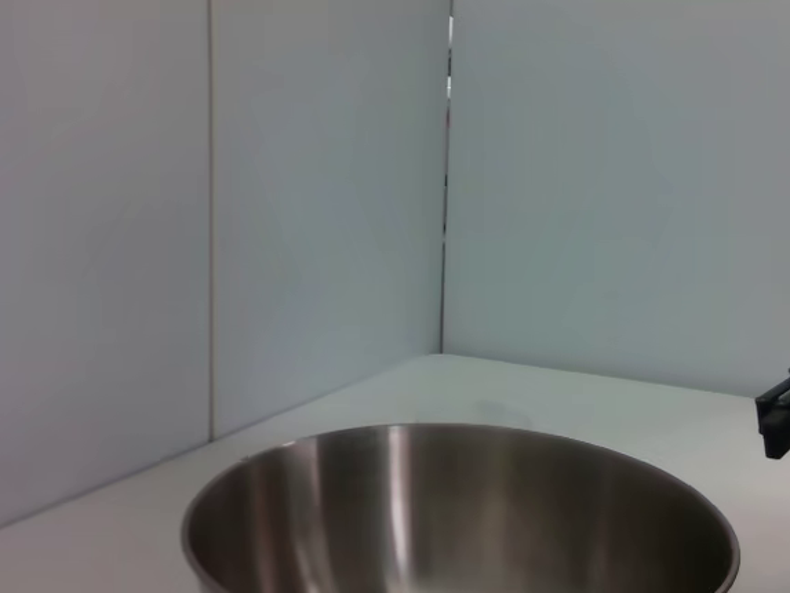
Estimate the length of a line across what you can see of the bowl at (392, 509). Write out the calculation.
True size: about 21.9 cm
Edges: (189, 508), (714, 508)
Size in the image = 714 - 189 = 525 px
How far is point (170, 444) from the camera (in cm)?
63.9
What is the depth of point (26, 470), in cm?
53.3
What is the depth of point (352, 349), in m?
0.851
